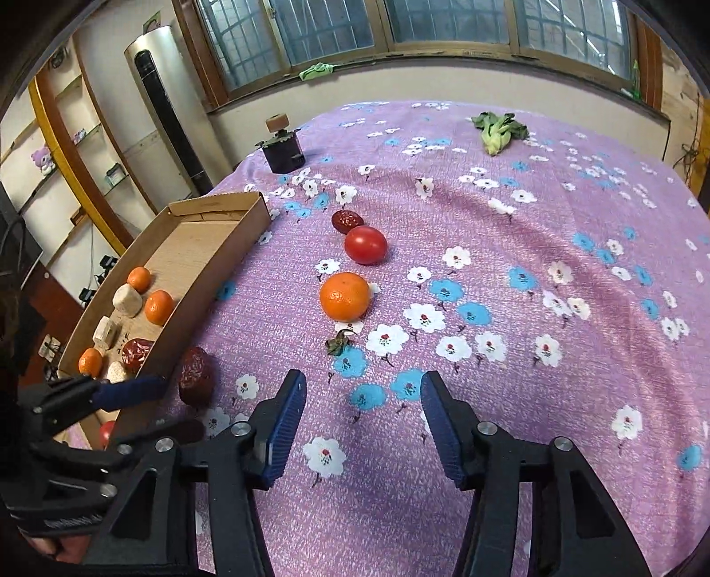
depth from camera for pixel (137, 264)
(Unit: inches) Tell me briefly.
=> The distance from the camera to pixel (137, 264) is 11.3 inches.
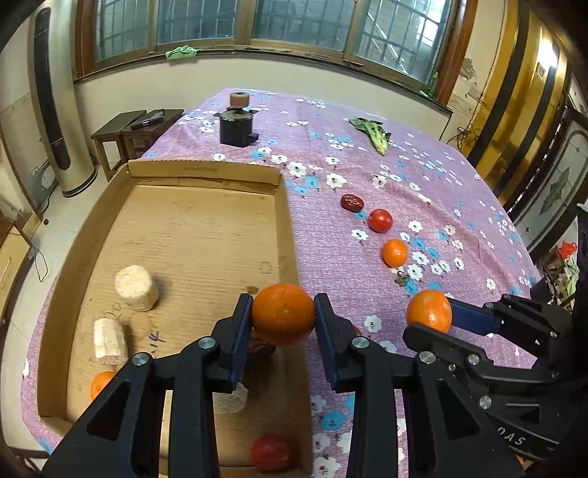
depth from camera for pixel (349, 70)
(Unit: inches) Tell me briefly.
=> The distance from the camera to pixel (349, 70) is 38.4 inches.
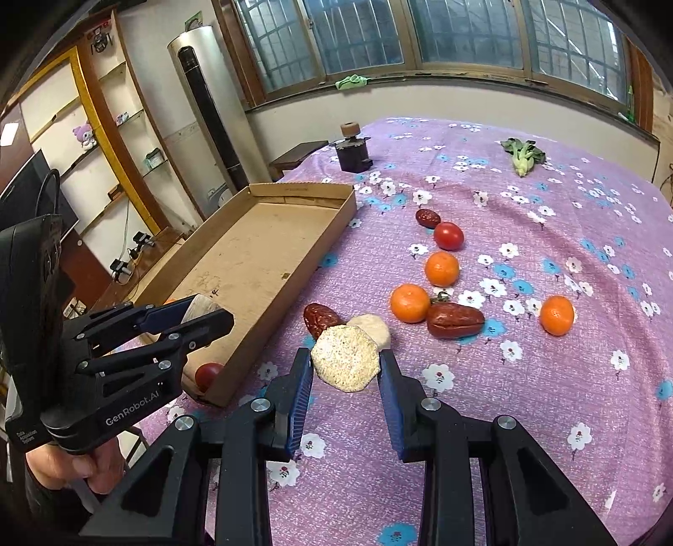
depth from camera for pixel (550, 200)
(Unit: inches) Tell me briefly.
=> The distance from the camera to pixel (550, 200) is 10.9 inches.
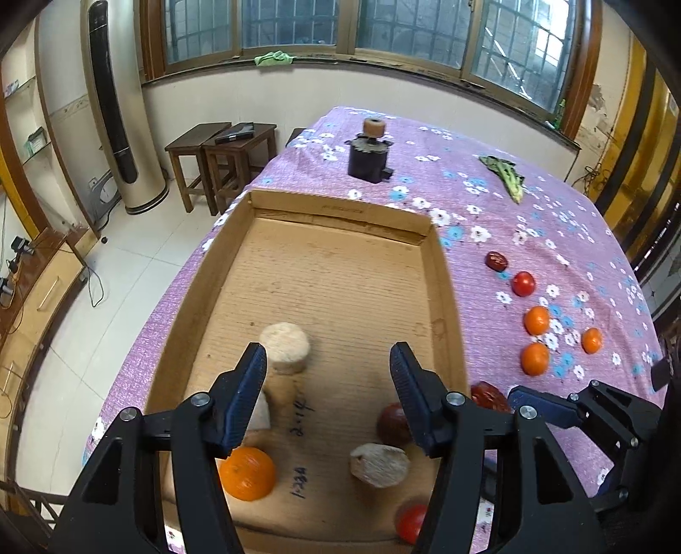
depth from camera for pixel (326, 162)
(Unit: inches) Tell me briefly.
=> The distance from the camera to pixel (326, 162) is 15.5 inches.
